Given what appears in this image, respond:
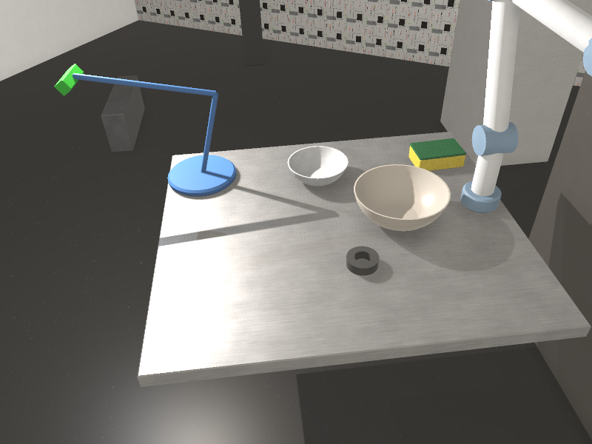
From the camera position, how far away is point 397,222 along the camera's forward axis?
3.181 ft

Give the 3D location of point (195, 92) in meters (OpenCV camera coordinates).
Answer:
(-0.214, -0.276, 1.077)

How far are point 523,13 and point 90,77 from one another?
69.32 inches

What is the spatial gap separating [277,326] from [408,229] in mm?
332

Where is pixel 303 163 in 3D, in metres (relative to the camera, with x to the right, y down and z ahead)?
(0.019, -0.141, 1.223)

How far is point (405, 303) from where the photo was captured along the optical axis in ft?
2.913

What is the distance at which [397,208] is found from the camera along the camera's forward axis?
1.095 meters

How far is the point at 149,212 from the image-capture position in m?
2.313

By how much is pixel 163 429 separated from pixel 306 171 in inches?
34.91

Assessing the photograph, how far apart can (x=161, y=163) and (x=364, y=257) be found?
74.89 inches

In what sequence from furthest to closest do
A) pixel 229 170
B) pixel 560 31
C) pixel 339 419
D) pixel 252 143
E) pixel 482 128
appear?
pixel 252 143, pixel 339 419, pixel 229 170, pixel 482 128, pixel 560 31

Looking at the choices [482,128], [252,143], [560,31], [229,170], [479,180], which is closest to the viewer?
[560,31]

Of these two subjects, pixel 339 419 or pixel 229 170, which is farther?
pixel 339 419

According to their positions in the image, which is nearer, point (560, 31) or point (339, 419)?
point (560, 31)

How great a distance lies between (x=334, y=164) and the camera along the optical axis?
1.214 m

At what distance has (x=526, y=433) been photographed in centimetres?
144.1

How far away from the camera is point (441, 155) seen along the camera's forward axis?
1.190 m

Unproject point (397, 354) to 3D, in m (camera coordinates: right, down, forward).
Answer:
(0.167, 0.217, 0.827)

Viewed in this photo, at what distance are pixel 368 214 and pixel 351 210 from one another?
0.345 ft

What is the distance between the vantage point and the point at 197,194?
115.1 cm

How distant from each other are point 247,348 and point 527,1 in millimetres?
743

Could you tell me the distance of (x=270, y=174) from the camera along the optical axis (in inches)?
48.15
